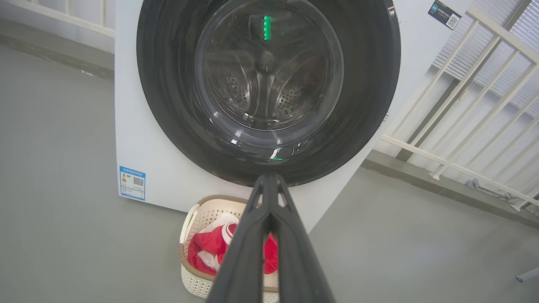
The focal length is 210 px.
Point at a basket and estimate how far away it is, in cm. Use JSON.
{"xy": [216, 204], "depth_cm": 54.5}
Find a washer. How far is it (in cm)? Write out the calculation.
Location: (257, 84)
Endpoints: (116, 115), (394, 115)
Size in pixels = 394 - 116 = 278 px
Actual size ≈ 62.6 cm
Depth = focal length · actual size / size in pixels = 210 · 62.6 / 278 = 47.3 cm
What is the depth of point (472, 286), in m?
0.77
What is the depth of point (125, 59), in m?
0.39
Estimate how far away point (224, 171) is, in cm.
48.2
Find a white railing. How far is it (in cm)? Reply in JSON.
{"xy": [466, 115], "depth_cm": 126.9}
